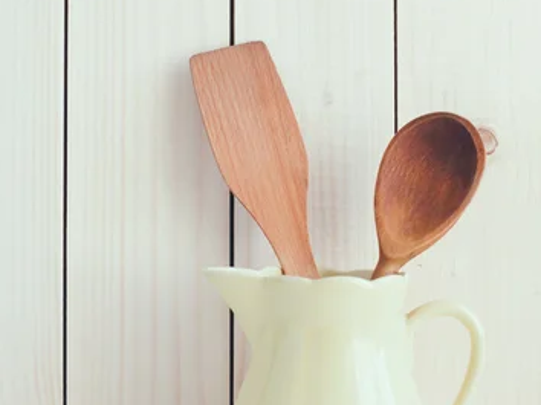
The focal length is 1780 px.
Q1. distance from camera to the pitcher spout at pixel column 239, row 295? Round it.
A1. 103 centimetres

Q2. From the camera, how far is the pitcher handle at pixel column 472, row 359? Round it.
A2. 105 centimetres

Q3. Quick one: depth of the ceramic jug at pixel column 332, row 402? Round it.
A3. 100 centimetres

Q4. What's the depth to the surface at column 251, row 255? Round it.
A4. 110 centimetres

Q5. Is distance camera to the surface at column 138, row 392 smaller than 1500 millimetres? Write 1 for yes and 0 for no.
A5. 1

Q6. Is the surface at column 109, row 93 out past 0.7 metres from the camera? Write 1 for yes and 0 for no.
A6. 1

